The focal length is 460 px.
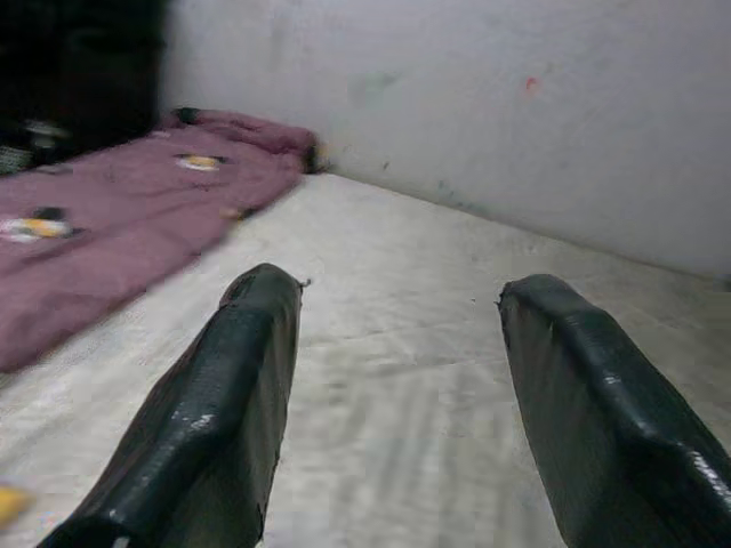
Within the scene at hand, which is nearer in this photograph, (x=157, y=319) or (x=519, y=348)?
(x=519, y=348)

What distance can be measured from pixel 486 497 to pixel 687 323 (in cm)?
76.4

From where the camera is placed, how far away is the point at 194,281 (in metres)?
0.79

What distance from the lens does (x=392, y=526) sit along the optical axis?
0.48 m

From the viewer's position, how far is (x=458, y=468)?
1.829 feet

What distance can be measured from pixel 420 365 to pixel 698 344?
0.64m

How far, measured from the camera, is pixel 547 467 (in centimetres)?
8.0

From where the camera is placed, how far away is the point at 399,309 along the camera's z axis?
834 millimetres

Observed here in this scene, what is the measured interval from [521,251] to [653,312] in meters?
0.32

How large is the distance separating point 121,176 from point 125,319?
495 mm

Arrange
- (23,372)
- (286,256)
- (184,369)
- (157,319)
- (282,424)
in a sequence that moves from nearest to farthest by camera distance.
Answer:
1. (184,369)
2. (282,424)
3. (23,372)
4. (157,319)
5. (286,256)

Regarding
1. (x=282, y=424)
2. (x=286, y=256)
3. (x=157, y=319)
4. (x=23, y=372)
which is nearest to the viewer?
(x=282, y=424)

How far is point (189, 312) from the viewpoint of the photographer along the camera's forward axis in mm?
714

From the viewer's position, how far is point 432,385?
0.68 m

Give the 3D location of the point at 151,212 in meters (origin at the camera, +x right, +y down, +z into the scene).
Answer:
(-0.420, -0.112, 0.912)

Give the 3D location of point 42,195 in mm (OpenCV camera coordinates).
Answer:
(-624, -144, 899)

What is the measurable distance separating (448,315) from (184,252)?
1.607 ft

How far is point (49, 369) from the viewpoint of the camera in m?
0.56

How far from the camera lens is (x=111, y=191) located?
3.149 feet

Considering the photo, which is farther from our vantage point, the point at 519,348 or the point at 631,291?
the point at 631,291

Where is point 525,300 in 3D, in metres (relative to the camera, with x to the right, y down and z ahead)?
(0.031, 0.006, 0.090)

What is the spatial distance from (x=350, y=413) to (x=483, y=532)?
203 mm

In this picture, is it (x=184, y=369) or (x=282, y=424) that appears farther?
(x=282, y=424)
